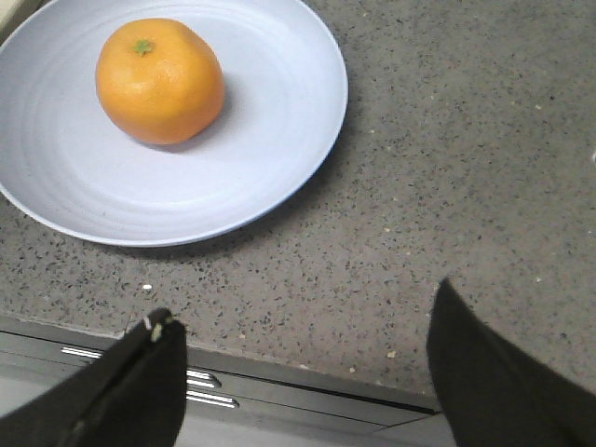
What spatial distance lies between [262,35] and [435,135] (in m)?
0.144

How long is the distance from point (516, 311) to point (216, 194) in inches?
7.25

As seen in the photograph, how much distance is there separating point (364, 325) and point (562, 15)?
0.992 feet

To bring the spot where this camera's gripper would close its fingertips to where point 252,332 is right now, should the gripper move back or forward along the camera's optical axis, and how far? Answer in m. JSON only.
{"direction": "forward", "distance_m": 0.130}

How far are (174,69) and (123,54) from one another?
29 mm

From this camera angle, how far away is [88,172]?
0.289 meters

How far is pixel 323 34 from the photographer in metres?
0.311

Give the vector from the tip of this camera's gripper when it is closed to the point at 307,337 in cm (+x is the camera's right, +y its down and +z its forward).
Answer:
(0.4, 3.5, 12.8)

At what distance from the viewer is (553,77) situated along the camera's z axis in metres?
0.334

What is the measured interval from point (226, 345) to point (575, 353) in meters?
0.184

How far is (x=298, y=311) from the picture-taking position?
9.92 inches

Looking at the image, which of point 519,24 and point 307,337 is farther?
point 519,24

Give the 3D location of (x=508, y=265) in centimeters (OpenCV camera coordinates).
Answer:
(12.3, 3.1, 26.5)

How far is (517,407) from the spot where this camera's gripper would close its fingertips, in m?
0.054

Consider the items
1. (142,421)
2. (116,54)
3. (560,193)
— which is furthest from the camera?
(560,193)

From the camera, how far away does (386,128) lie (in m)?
0.311

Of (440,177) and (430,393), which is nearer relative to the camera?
(430,393)

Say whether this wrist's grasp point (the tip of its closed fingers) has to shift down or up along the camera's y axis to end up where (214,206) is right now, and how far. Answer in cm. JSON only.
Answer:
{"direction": "up", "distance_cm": 3.6}

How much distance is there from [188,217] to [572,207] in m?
0.234

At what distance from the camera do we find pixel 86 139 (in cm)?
30.1

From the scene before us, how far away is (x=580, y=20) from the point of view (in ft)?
1.192

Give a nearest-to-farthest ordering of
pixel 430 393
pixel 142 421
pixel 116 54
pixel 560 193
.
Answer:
pixel 142 421 → pixel 430 393 → pixel 116 54 → pixel 560 193

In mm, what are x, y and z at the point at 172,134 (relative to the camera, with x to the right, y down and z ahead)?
(-72, -46, 272)

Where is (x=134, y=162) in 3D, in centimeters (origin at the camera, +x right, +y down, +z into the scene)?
(-10.2, -3.2, 29.3)

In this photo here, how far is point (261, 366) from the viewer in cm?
25.2

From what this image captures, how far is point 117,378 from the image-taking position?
0.268ft

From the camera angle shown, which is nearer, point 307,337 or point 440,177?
point 307,337
